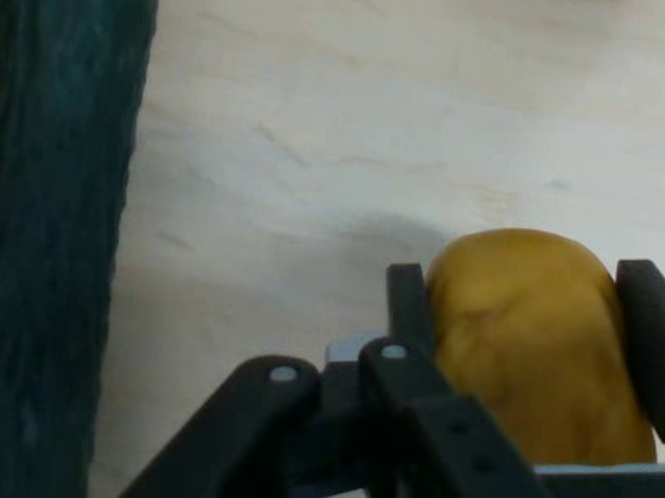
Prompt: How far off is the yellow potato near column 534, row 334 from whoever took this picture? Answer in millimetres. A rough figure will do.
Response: About 174 mm

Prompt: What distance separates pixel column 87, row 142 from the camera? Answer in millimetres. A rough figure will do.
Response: About 226 mm

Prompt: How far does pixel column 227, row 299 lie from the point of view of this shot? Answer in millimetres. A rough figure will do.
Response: About 253 mm

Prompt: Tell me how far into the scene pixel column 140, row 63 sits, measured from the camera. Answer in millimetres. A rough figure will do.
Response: About 241 mm

